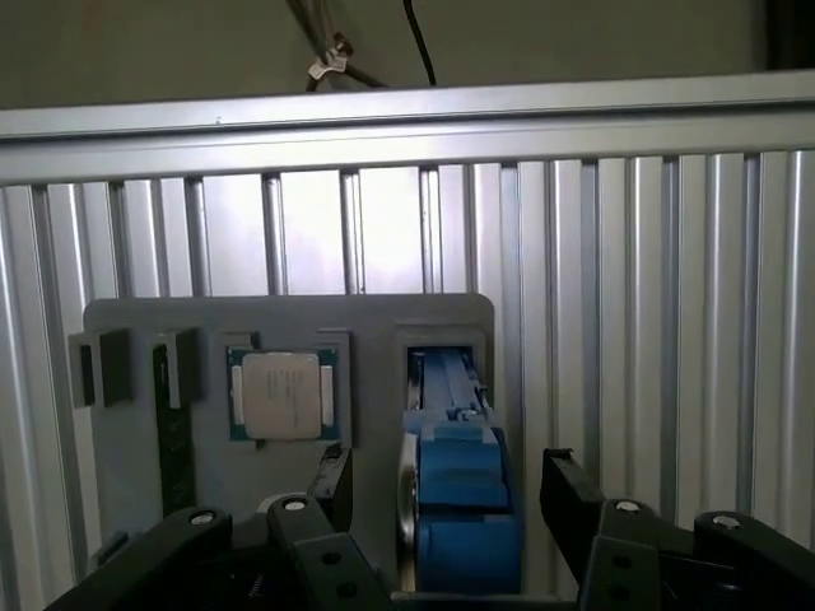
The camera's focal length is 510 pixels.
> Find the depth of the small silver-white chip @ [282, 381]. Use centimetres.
Around 23.7 cm
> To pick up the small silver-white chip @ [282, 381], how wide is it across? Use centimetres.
Around 3.7 cm
